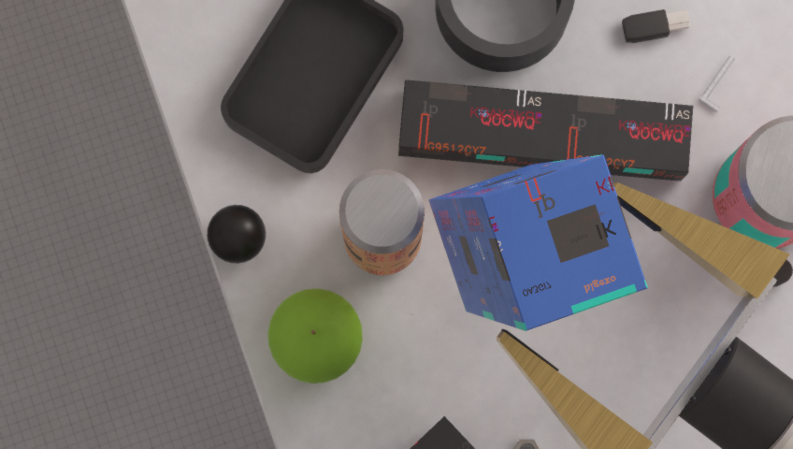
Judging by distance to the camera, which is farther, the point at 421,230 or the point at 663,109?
the point at 663,109

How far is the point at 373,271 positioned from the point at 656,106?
0.725ft

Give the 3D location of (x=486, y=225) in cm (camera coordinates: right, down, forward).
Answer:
(4.7, 0.1, 101.2)

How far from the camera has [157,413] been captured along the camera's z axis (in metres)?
2.195

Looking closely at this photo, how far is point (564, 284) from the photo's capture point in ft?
3.293

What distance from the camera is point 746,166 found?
1.239 metres

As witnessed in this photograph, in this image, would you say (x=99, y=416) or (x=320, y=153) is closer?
(x=320, y=153)

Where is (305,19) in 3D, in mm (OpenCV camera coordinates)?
(-63, -143, 1360)

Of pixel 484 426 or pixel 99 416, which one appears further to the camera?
pixel 99 416

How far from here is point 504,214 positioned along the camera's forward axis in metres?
1.000

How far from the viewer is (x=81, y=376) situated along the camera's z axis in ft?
7.219

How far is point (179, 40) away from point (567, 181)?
1.453 feet

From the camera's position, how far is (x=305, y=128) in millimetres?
1350

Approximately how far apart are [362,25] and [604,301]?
1.367ft

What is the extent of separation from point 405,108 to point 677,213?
27.2cm

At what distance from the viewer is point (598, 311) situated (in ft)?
4.387

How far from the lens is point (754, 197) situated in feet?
4.057

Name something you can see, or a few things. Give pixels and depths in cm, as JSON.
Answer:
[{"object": "tray", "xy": [311, 78], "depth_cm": 135.5}, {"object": "hex key", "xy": [714, 83], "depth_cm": 135.4}]
